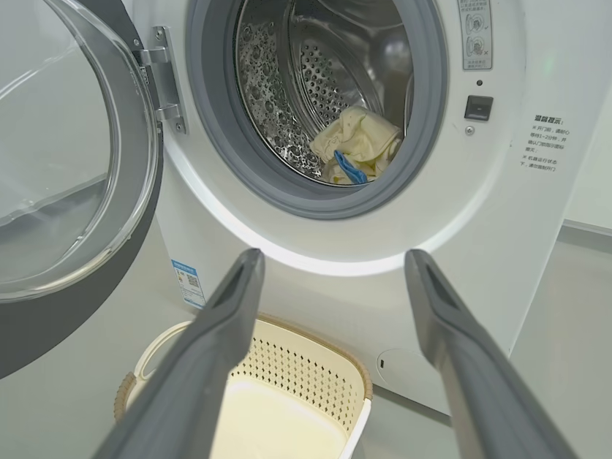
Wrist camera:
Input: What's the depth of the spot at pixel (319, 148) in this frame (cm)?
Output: 62.2 centimetres.
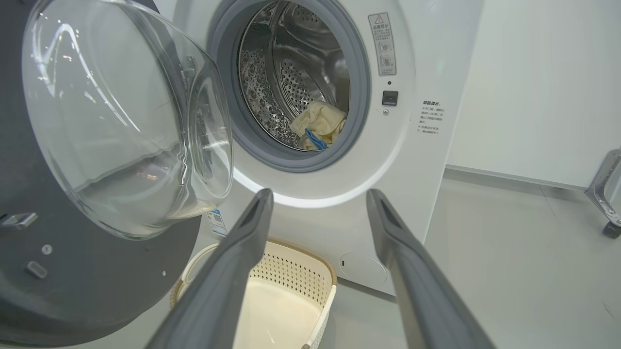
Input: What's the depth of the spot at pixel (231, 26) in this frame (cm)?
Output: 39.9 centimetres.
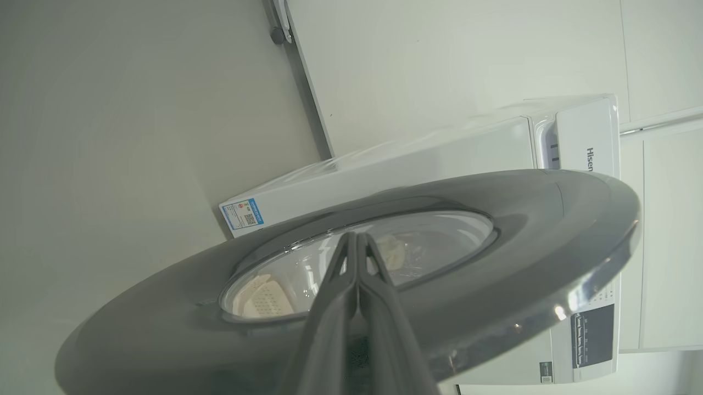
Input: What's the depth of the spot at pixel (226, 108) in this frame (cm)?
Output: 64.7 centimetres.
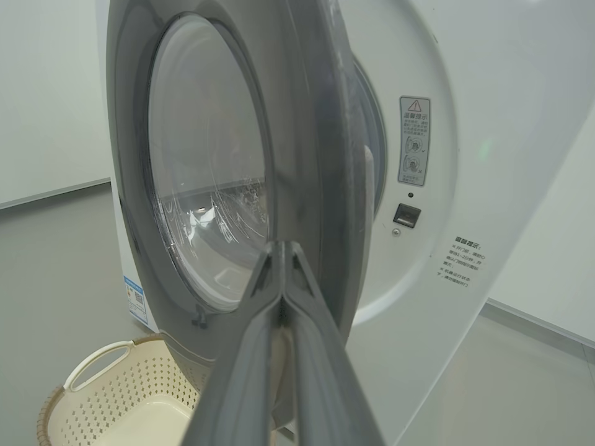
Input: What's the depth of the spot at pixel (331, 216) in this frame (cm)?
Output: 13.2 centimetres.
